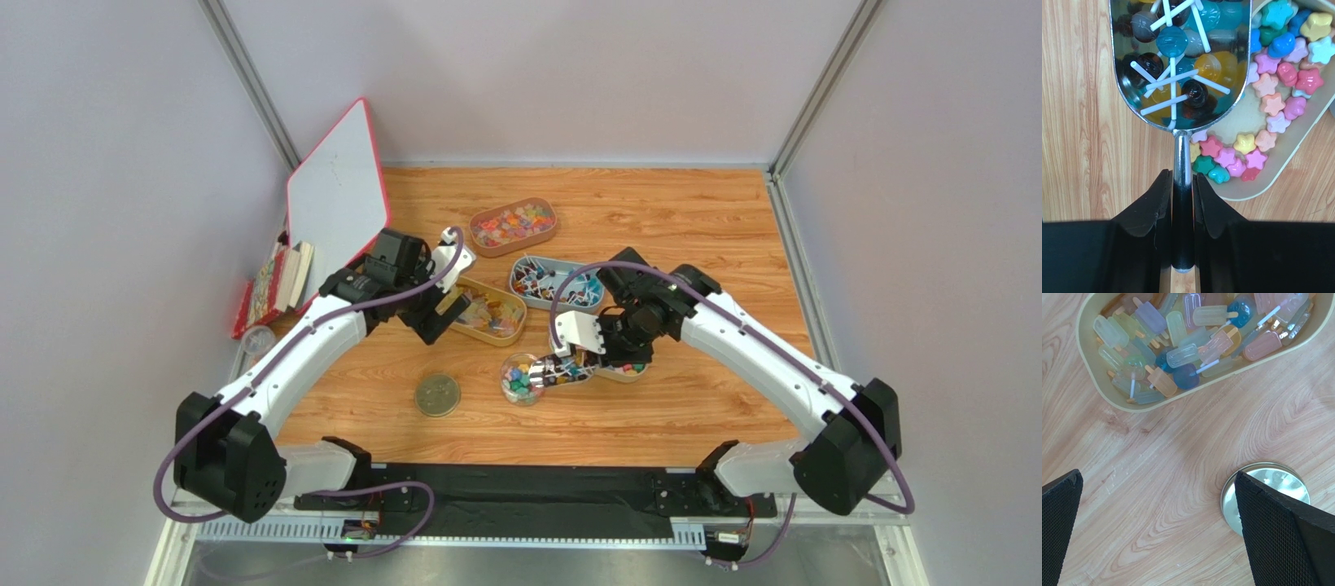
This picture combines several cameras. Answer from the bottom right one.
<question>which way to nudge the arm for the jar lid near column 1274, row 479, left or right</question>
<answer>Right</answer>
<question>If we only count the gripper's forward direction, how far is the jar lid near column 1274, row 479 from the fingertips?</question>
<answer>5.3 cm</answer>
